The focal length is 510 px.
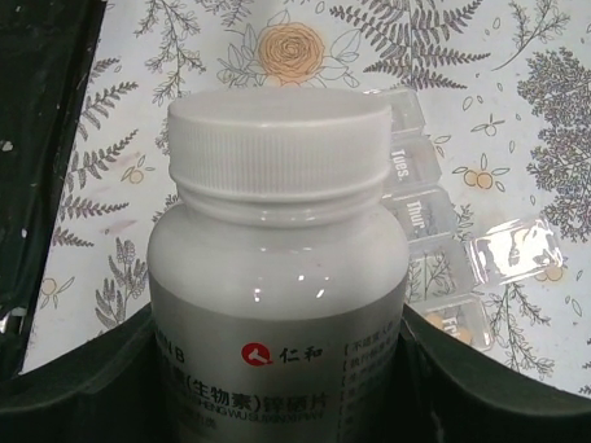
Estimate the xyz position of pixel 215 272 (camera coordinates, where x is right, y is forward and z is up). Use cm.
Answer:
(-1.3, 8.0, -0.8)

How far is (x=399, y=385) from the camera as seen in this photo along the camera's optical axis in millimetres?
106

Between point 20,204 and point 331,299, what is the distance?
0.810 feet

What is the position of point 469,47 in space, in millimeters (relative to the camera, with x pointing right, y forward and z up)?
(105, 309, 105)

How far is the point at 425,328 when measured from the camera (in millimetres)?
107

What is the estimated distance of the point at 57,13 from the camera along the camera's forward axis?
0.30m

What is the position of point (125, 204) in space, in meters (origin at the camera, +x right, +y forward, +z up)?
(-0.092, 0.271, 0.009)

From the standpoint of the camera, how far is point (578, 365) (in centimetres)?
26.3

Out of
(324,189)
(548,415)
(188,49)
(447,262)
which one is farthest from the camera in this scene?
(188,49)

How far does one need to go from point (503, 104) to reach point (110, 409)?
0.28m

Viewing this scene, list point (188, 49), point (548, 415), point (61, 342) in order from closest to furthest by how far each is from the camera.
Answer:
point (548, 415)
point (61, 342)
point (188, 49)

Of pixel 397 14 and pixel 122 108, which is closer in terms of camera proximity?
pixel 122 108

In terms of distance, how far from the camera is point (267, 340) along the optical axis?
8.0 cm

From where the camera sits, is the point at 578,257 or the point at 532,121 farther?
the point at 532,121

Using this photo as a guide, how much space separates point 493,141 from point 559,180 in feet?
0.14

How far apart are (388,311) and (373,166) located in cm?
2.6

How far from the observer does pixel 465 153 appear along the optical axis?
29.1cm

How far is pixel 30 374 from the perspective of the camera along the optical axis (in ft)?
0.27

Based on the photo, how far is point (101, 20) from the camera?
0.994ft

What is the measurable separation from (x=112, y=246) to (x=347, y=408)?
8.06 inches

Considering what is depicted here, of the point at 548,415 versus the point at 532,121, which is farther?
the point at 532,121

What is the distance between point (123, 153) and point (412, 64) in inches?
6.89

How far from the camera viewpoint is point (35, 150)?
0.916 feet
